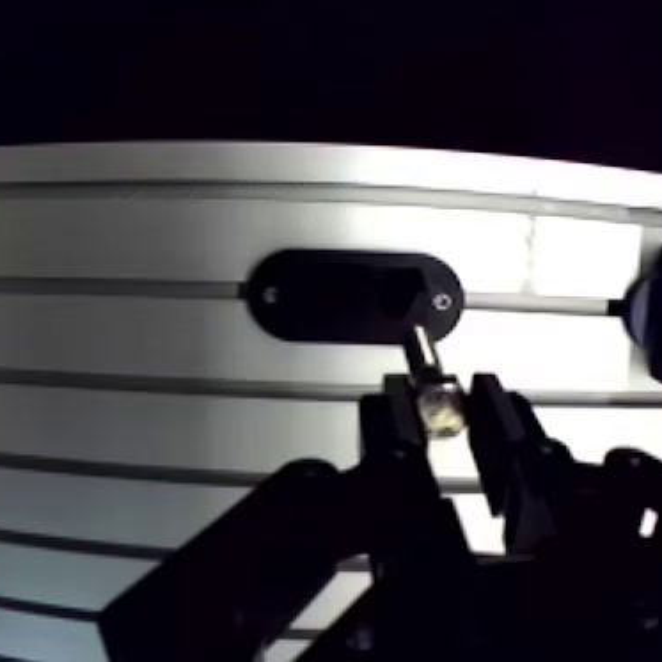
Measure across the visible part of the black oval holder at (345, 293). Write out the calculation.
True size ≈ 4.4 cm
Edge pixels: (351, 343), (355, 250)
Apparent size = √((355 - 351)² + (343 - 250)²) = 93 px
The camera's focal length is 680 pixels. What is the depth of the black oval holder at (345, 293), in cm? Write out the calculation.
Distance from the camera = focal length · true size / apparent size = 680 · 4.4 / 93 = 32.2 cm
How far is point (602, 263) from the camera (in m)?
0.332
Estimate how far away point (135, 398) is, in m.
0.344
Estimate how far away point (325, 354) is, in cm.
34.0
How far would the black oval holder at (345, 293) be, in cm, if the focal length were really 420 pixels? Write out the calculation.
Distance from the camera = focal length · true size / apparent size = 420 · 4.4 / 93 = 19.9 cm
